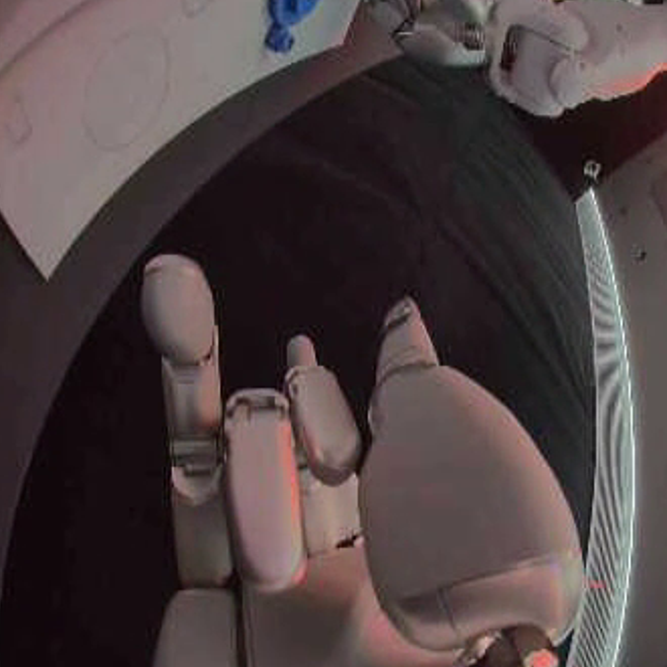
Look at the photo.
Camera-to-surface at (471, 174) range, in centimeters? Leave out the unit.
114.8
For the surface at (562, 467) and the surface at (486, 199), whose distance to the camera is larger?
surface at (486, 199)
For this photo, is the surface at (429, 239) or the surface at (512, 233) closer to the camera?
surface at (429, 239)
Say whether the surface at (526, 310) is located less than 50 centimeters from the camera that shot this.
no
Need depth of the surface at (467, 233) from the camera. Use centimeters. Leave out the unit.
99.2
For the log: distance between the surface at (526, 310) and the surface at (486, 199), in centimeters? Leave out the unit.
47.5
